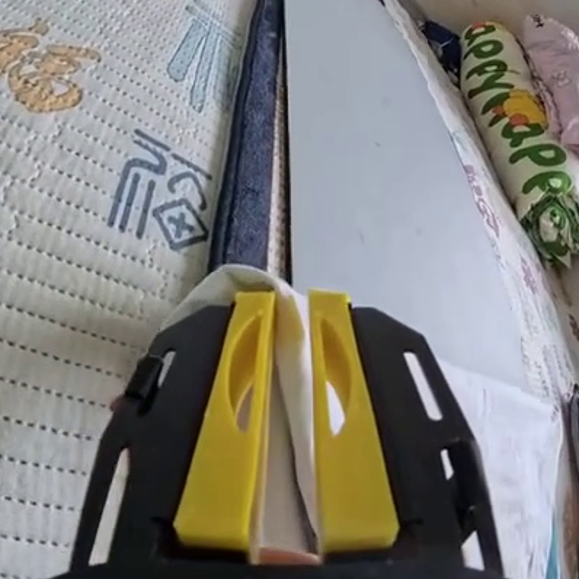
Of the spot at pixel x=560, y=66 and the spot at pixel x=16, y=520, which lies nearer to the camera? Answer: spot at pixel x=16, y=520
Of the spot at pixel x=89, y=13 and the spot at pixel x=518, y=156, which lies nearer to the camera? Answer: spot at pixel x=89, y=13
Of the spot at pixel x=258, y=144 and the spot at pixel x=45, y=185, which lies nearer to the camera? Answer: spot at pixel x=45, y=185
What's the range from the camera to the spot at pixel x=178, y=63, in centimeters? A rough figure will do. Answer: 31
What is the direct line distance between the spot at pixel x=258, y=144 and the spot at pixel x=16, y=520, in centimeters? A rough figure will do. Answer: 31
